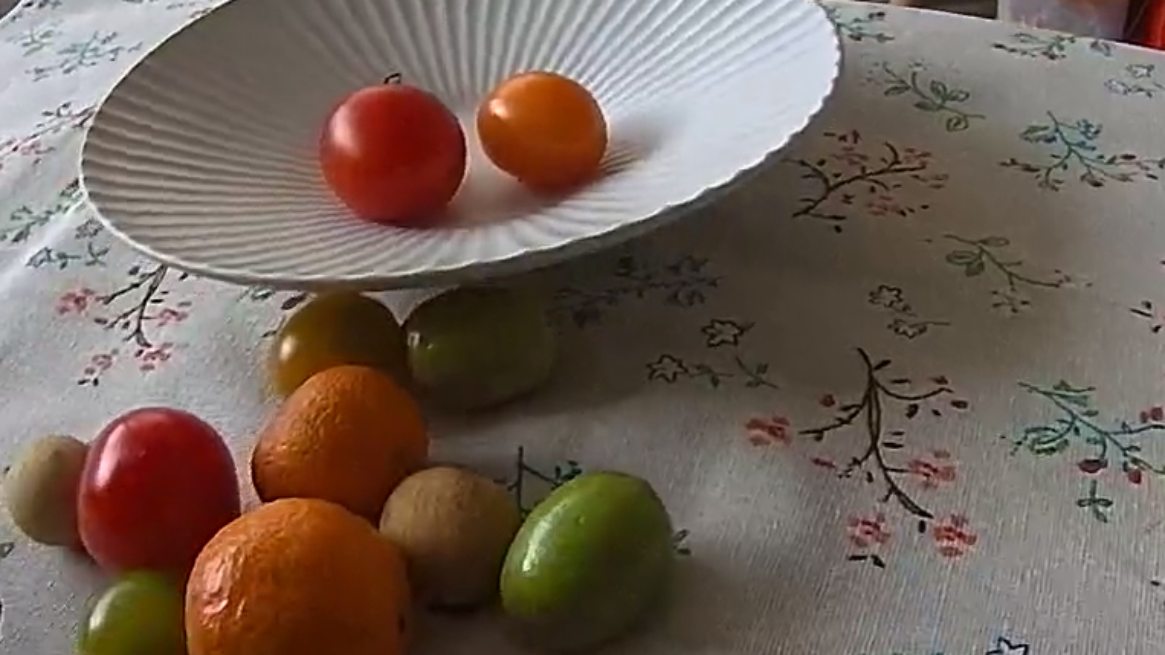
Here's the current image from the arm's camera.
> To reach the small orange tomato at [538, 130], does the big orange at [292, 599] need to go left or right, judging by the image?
right
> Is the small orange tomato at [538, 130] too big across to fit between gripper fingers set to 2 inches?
no
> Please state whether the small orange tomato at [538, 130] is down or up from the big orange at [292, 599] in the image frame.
up
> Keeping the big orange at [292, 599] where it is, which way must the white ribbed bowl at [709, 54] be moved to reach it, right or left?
left
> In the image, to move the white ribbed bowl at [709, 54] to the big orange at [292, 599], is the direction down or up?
down
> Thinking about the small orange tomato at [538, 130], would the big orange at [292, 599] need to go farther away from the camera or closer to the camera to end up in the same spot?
farther
